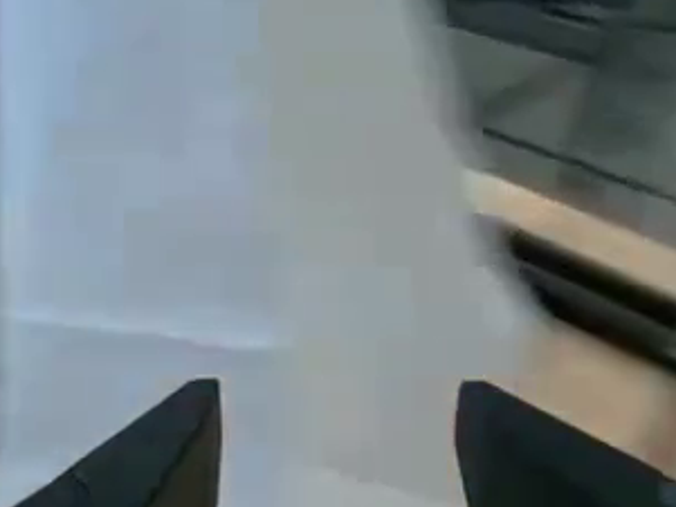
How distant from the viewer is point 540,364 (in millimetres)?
566

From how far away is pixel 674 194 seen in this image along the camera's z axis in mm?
2481

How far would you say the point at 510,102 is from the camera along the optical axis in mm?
3020

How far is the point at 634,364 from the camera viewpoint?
57.6cm

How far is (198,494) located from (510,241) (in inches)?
25.08

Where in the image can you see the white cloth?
(201,164)

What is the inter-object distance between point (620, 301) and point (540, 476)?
584 mm

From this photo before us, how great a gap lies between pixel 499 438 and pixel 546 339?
1.724 feet

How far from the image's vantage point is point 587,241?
28.13 inches

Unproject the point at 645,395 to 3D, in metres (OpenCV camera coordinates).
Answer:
(0.223, 0.105, 0.547)

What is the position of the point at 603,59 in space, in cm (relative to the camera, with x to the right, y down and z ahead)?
(92.0, -67.8, 265.7)

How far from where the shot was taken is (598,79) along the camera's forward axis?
2.69 meters

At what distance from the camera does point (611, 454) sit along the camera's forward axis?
0.08 m

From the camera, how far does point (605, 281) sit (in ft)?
2.10
